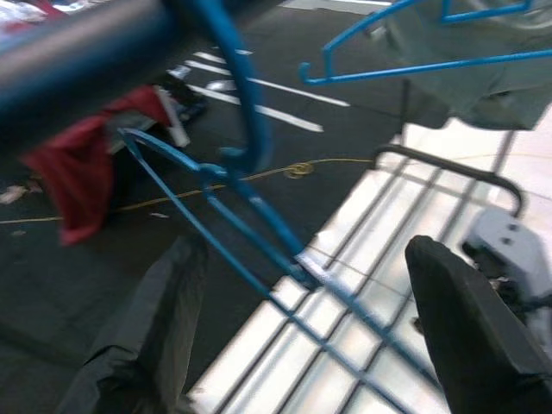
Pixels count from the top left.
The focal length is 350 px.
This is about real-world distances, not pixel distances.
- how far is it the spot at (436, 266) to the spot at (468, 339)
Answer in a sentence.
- The spot at (468, 339) lies at a distance from the spot at (436, 266) of about 2.1 centimeters.
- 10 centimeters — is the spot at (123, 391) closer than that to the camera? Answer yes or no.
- Yes
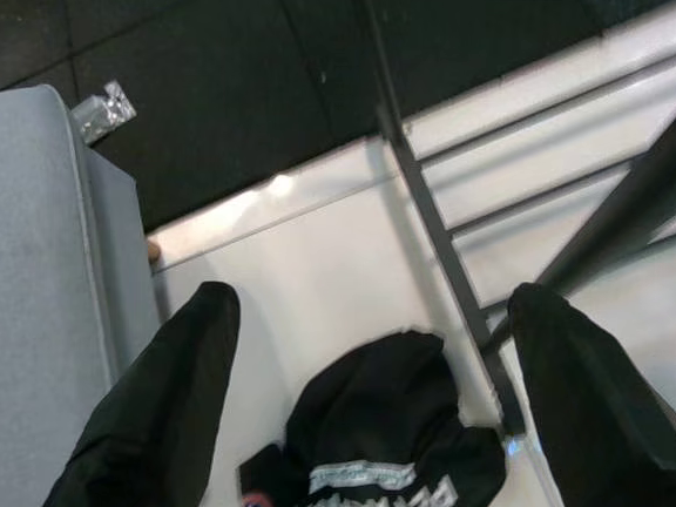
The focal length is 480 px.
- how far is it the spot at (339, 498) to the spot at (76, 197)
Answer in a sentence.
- The spot at (76, 197) lies at a distance from the spot at (339, 498) of about 42.8 centimeters.
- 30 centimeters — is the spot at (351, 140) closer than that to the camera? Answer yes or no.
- No
